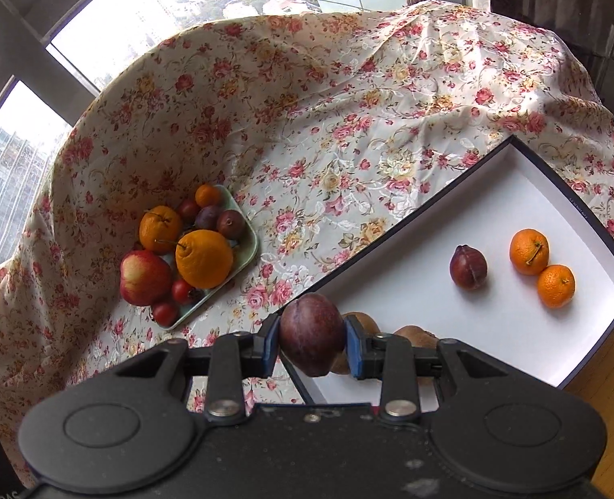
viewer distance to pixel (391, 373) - 0.070m.
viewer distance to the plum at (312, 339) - 0.118m.
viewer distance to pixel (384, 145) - 0.332m.
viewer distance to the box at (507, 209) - 0.257m.
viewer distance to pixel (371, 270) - 0.286m.
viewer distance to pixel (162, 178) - 0.370m.
